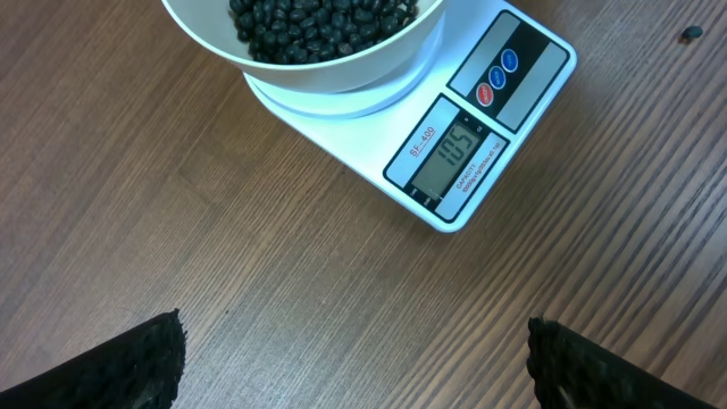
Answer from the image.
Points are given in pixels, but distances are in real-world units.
how far away is pixel (214, 150) from pixel (590, 323)
Answer: 11.3 in
Can you tell how far pixel (214, 150) is from the camera?
Answer: 11.0 in
Distance, pixel (429, 173) to pixel (194, 174)?
Answer: 6.9 in
Please tell me the depth of pixel (678, 326) as seen from the camera.
Answer: 9.0 in
